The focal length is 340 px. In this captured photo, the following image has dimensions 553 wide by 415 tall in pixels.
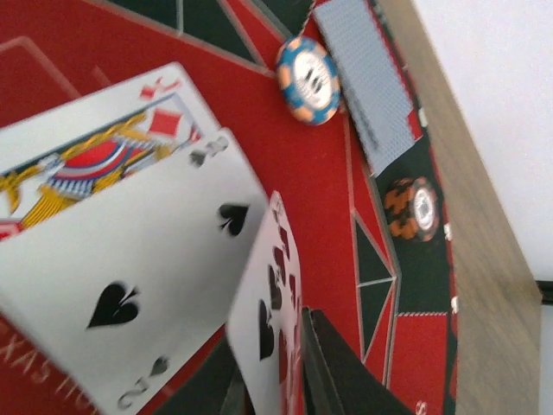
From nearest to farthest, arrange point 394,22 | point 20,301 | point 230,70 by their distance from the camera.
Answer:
1. point 20,301
2. point 230,70
3. point 394,22

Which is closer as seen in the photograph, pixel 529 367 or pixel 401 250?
pixel 401 250

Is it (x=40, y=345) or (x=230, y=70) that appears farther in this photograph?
(x=230, y=70)

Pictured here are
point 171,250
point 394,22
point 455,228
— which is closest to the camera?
point 171,250

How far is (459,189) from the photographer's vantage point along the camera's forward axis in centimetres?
31.5

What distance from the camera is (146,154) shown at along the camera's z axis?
10.9 cm

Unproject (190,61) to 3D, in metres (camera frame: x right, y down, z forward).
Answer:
(-0.032, -0.055, 0.126)

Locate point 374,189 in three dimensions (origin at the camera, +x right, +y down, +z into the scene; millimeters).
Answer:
(61, -11, 205)

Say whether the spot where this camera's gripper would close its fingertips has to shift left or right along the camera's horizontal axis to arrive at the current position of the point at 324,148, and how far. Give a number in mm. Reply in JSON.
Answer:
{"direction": "right", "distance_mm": 24}

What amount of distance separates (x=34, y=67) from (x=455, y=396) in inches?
12.52

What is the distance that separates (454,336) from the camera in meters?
0.264

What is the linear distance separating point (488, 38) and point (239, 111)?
0.987 feet

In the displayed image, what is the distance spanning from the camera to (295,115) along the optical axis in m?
0.161

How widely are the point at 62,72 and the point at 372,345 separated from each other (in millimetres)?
187

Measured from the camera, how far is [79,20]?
101 mm

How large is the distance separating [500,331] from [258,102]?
36.6cm

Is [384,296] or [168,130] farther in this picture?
[384,296]

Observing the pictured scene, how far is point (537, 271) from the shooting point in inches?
20.71

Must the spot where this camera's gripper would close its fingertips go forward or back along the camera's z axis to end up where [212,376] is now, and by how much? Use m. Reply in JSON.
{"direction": "back", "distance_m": 0.037}

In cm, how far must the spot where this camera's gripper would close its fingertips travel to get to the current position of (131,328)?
4.5

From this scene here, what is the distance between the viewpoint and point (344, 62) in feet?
0.591

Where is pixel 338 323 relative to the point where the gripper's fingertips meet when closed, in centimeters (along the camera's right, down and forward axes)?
(3.0, 2.4, 7.3)

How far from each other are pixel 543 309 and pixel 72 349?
0.661 meters

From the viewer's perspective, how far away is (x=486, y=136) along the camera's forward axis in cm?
39.1

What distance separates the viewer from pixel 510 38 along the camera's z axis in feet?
1.001

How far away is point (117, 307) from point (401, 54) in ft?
0.859

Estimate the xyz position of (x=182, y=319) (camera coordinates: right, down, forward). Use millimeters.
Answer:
(-30, 37, 111)
